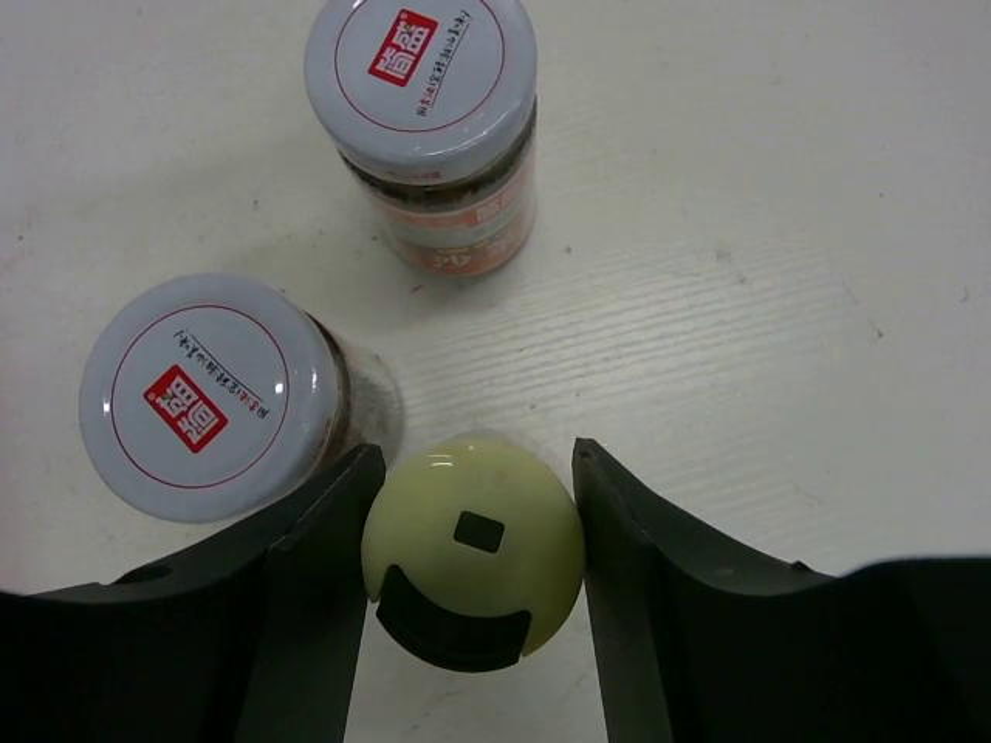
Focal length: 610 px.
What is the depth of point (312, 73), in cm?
15.8
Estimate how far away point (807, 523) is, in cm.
22.4
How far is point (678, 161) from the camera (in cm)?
24.9
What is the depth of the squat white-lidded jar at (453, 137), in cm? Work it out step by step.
Real size ≈ 5.5 cm
Edges: (332, 137), (533, 137)
Apparent size = 533 - 332 = 201 px
Depth = focal length · real size / apparent size = 610 · 5.5 / 201 = 16.7 cm
